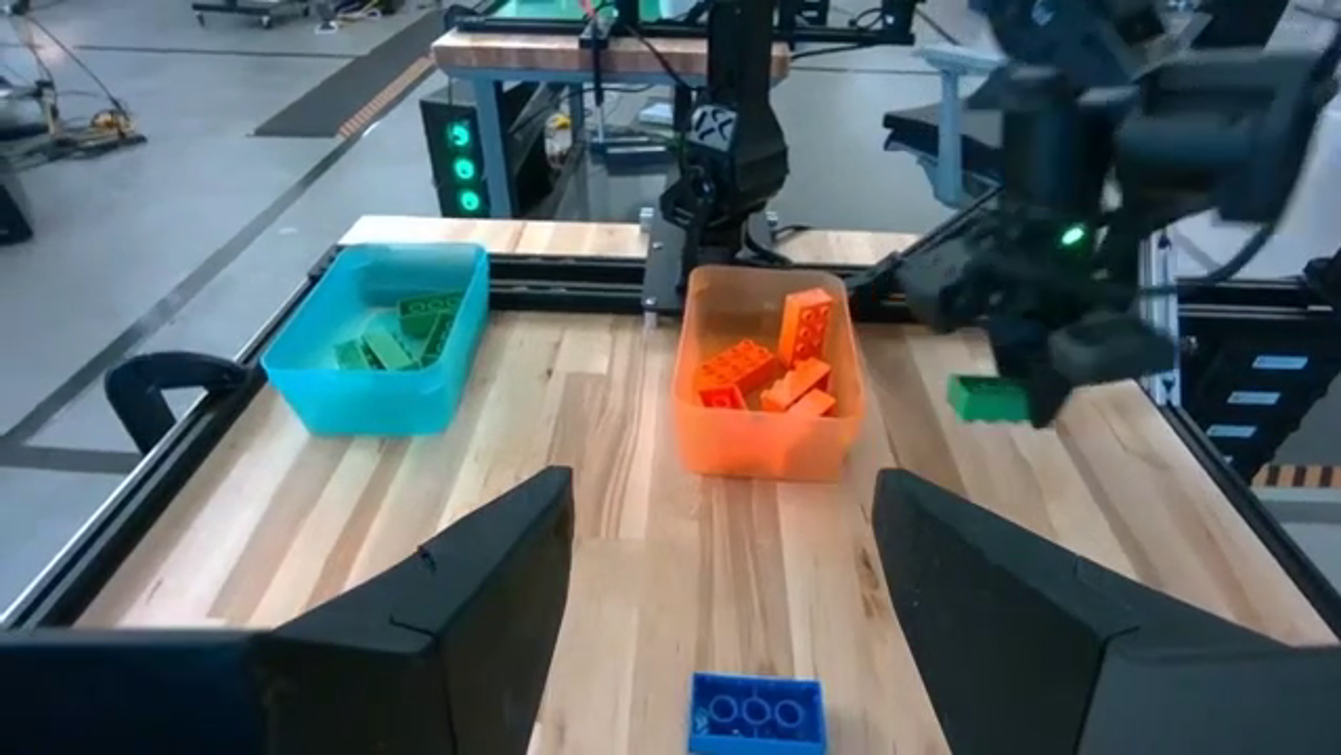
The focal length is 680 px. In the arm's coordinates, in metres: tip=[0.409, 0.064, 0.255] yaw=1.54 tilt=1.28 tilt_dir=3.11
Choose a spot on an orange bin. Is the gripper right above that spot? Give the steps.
Orange bin: pixel (702, 428)
Where the gripper would land: below the picture
Error right in the picture ≈ 0.007 m
Error up in the picture ≈ 0.264 m
Picture right, in the arm's axes = (cos(yaw), sin(yaw)) = (cos(1.54), sin(1.54)) = (0.031, 1.000)
Picture up, in the arm's axes = (-sin(yaw), cos(yaw)) = (-1.000, 0.031)
Move = error right × picture right + error up × picture up = 0.007 × (0.031, 1.000) + 0.264 × (-1.000, 0.031) = (-0.264, 0.015) m
Target = tip + move = (0.409, 0.064) + (-0.264, 0.015) = (0.145, 0.079) m
Length of the move = √((-0.264)² + 0.015²) = 0.264 m
Lined up (within 0.02 m)? 0.264 ≥ 0.02, so no
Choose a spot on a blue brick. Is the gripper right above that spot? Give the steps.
Blue brick: pixel (757, 712)
Where the gripper would land: below the picture
Error right in the picture ≈ 0.029 m
Error up in the picture ≈ 0.093 m
Picture right, in the arm's axes = (cos(yaw), sin(yaw)) = (cos(1.54), sin(1.54)) = (0.031, 1.000)
Picture up, in the arm's axes = (-sin(yaw), cos(yaw)) = (-1.000, 0.031)
Move = error right × picture right + error up × picture up = 0.029 × (0.031, 1.000) + 0.093 × (-1.000, 0.031) = (-0.092, 0.032) m
Target = tip + move = (0.409, 0.064) + (-0.092, 0.032) = (0.317, 0.096) m
Length of the move = √((-0.092)² + 0.032²) = 0.097 m
Lined up (within 0.02 m)? 0.097 ≥ 0.02, so no
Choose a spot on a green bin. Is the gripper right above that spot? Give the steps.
Green bin: pixel (315, 378)
Where the gripper would land: below the picture
Error right in the picture ≈ -0.259 m
Error up in the picture ≈ 0.298 m
Picture right, in the arm's axes = (cos(yaw), sin(yaw)) = (cos(1.54), sin(1.54)) = (0.031, 1.000)
Picture up, in the arm's axes = (-sin(yaw), cos(yaw)) = (-1.000, 0.031)
Move = error right × picture right + error up × picture up = -0.259 × (0.031, 1.000) + 0.298 × (-1.000, 0.031) = (-0.306, -0.250) m
Target = tip + move = (0.409, 0.064) + (-0.306, -0.250) = (0.103, -0.186) m
Length of the move = √((-0.306)² + (-0.250)²) = 0.395 m
Lined up (within 0.02 m)? 0.395 ≥ 0.02, so no
